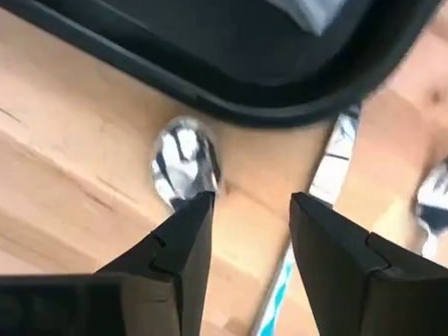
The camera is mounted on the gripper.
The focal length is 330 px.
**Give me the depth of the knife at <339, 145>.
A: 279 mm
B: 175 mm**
B: 175 mm

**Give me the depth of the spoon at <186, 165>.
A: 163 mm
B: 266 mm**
A: 163 mm

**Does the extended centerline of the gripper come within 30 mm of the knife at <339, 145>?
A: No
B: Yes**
A: No

